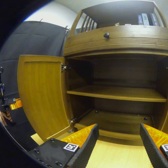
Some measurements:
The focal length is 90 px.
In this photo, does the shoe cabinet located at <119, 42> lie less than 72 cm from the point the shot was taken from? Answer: yep
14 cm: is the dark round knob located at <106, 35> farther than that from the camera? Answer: yep
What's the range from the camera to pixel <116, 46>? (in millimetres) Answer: 299 mm
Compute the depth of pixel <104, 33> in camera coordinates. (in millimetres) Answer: 327 mm
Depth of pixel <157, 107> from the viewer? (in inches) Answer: 13.3 in
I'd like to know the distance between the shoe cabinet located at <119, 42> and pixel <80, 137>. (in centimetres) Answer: 36.6 cm
